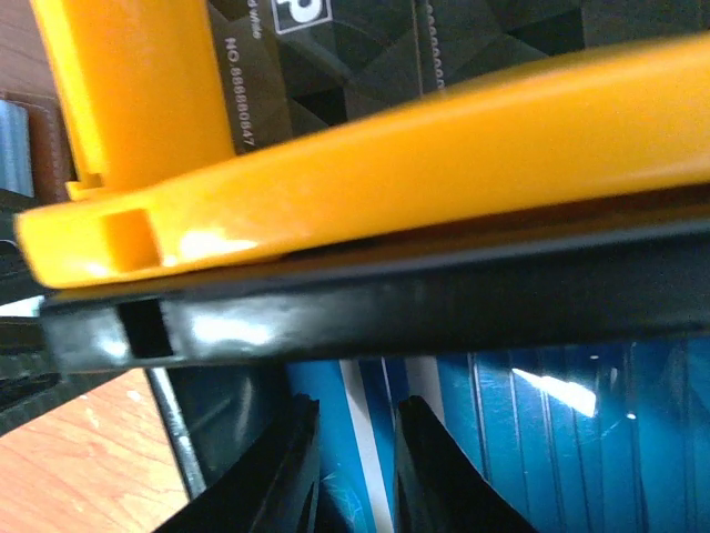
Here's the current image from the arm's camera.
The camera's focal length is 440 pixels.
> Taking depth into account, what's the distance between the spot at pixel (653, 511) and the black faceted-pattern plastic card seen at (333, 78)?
Somewhere around 5.4 in.
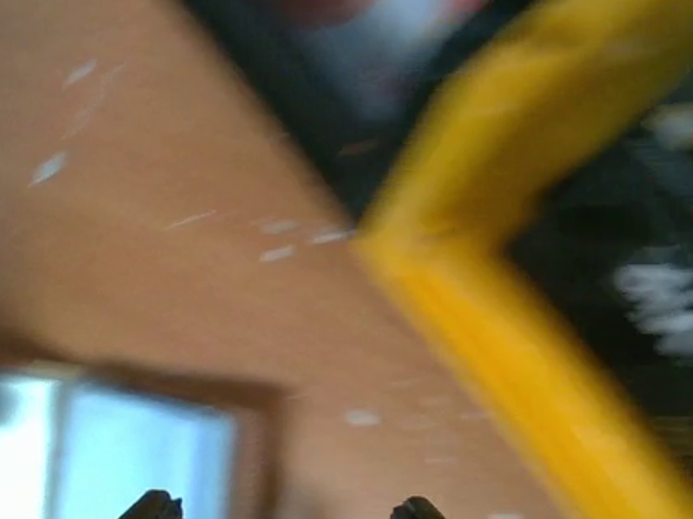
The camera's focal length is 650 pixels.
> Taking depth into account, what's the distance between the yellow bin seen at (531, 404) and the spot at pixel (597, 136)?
Somewhere around 2.8 in.
